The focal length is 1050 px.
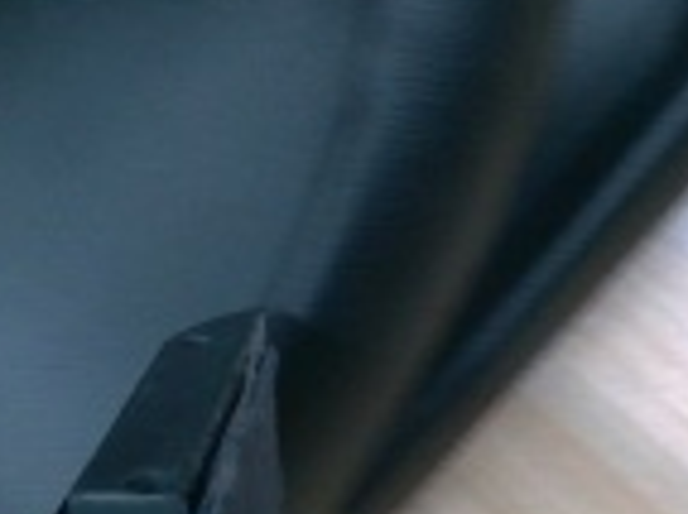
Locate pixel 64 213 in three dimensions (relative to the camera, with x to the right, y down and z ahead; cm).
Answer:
(-4.4, -0.7, 17.0)

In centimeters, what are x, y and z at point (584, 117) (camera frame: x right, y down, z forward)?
(3.8, -2.2, 16.2)

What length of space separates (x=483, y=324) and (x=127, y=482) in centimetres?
9.4

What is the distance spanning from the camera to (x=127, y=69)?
172 millimetres

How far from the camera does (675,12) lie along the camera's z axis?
6.43 inches

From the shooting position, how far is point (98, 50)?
174 mm

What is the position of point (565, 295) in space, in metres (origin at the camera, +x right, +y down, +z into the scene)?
(0.034, 0.006, 0.159)

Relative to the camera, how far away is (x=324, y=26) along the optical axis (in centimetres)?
17.0

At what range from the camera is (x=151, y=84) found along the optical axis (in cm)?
17.1

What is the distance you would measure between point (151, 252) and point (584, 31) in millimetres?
76

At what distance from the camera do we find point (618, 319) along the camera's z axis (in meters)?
0.158

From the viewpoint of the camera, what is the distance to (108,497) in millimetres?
70

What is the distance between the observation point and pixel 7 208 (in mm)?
171

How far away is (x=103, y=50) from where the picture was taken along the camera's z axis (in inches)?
6.83

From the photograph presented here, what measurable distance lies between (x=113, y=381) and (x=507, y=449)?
6.2 centimetres

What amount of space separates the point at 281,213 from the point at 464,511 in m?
0.054
